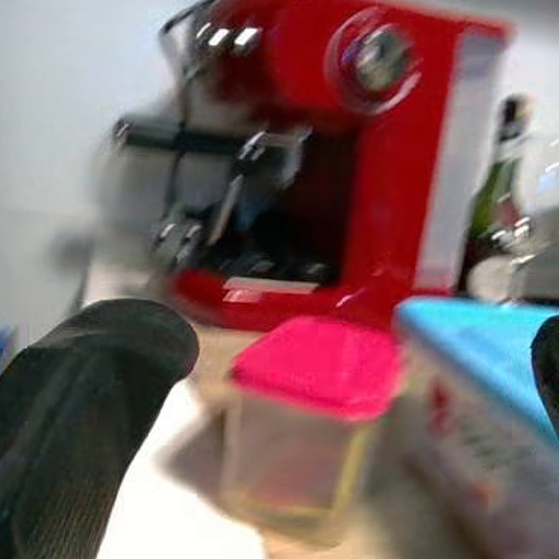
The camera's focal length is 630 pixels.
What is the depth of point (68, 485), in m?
0.065
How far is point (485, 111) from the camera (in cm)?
52.2
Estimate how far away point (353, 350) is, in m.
0.281
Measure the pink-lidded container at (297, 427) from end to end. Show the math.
Physical span ≈ 10.2 cm
Edges: (265, 526), (333, 320)
Apparent span = sqrt((333 - 265)^2 + (526 - 320)^2) = 217 px
